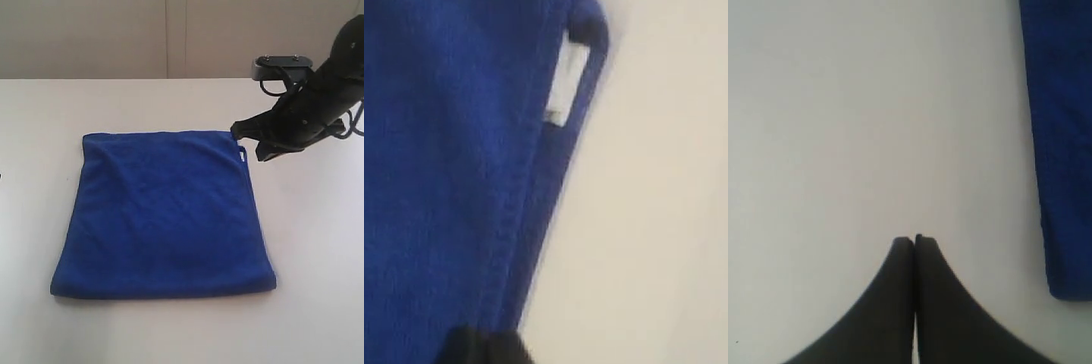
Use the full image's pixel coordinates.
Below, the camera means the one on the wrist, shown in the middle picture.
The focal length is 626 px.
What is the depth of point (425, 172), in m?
0.20
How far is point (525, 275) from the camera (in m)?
0.19
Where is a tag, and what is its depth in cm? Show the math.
Pixel: (559, 84)
Edges: (556, 123), (576, 43)
Size in the image = sqrt((576 - 556)^2 + (123 - 43)^2) = 82 px
Physical size: about 2.5 cm
Depth = focal length * physical size / size in the image = 626 * 2.5 / 82 = 19.1 cm
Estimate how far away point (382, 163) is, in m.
0.20
